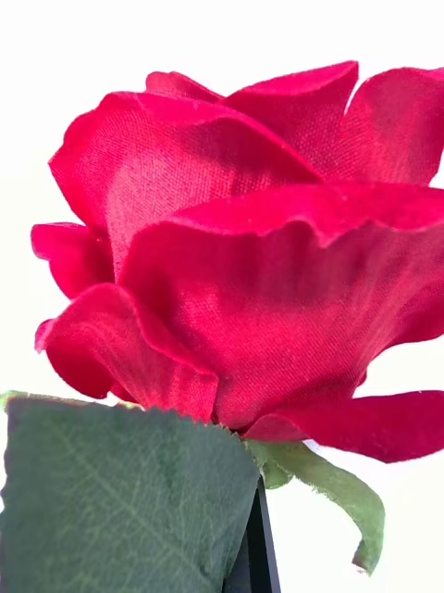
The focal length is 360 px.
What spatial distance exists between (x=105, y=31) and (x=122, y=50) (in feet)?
0.035

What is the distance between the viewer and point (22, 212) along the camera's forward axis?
0.422 feet

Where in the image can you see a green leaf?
[119,500]

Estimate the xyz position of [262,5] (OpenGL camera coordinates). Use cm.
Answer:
(1.5, 10.0, -12.3)

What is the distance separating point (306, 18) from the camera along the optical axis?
121mm

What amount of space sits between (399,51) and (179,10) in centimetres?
7.6

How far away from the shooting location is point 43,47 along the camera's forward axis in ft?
0.437

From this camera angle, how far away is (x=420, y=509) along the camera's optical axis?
10.7 cm

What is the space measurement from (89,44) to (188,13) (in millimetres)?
38

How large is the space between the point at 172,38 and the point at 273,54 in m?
0.036

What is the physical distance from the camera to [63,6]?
0.438 ft

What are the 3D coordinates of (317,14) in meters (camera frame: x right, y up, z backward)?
(0.033, 0.095, -0.121)

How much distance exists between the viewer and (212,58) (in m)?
0.124

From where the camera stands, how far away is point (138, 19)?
129 millimetres

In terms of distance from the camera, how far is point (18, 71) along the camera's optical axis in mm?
134
